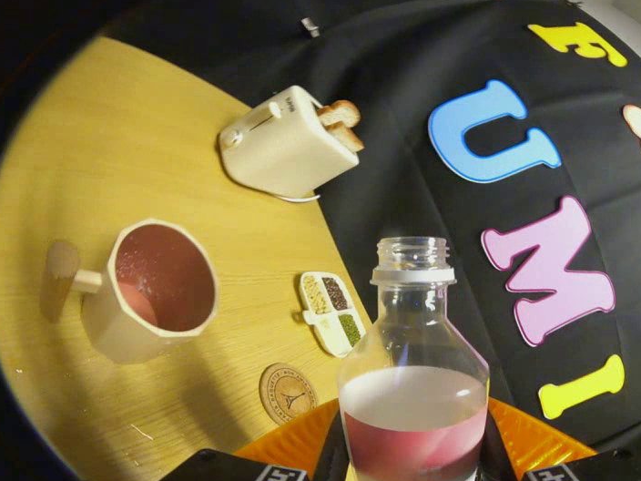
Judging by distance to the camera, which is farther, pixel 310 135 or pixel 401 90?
pixel 401 90

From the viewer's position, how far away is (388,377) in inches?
3.59

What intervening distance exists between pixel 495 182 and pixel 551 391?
675 millimetres

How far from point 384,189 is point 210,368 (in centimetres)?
62.3

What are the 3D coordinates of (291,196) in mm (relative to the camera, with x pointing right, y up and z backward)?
(-60, 99, -586)

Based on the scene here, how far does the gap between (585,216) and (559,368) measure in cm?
48.0

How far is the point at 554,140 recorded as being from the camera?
56.8cm

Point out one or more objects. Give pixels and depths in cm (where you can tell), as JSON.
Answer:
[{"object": "cream faceted cup", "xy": [149, 289]}, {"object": "pale wooden table", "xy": [130, 145]}, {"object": "cream toaster", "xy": [286, 143], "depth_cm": 41.7}, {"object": "round brown cork coaster", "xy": [288, 393], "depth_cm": 28.1}, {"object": "round-shouldered bottle", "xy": [412, 393], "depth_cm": 8.4}]

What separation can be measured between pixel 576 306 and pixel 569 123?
591 mm

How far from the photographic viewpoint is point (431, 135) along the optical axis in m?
0.698

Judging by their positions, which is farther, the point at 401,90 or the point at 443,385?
the point at 401,90

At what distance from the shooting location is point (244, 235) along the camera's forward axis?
16.93 inches

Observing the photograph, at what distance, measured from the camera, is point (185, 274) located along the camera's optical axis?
188 mm

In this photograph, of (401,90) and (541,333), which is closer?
(541,333)

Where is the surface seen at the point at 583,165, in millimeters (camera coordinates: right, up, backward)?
(647, 262, -533)

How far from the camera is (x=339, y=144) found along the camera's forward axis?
0.483 m

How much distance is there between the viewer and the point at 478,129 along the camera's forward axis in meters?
0.651

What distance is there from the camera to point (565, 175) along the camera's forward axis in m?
0.553
